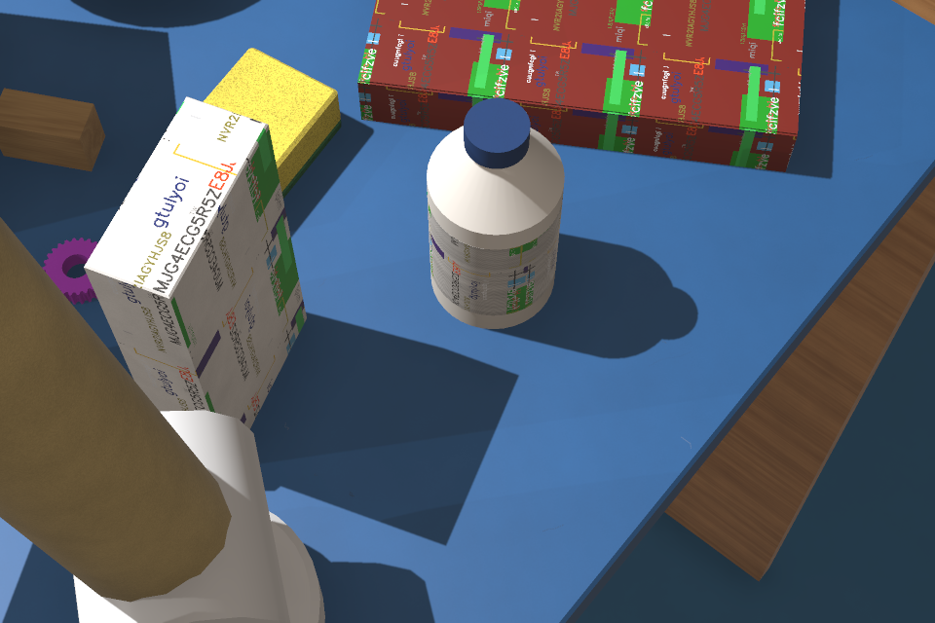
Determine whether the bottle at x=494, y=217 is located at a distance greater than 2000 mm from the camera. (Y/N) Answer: N
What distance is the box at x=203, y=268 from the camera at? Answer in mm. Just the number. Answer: 619
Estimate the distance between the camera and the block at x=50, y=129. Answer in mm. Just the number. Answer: 808
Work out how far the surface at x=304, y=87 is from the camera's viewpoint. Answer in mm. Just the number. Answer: 819
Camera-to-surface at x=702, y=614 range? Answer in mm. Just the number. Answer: 1639
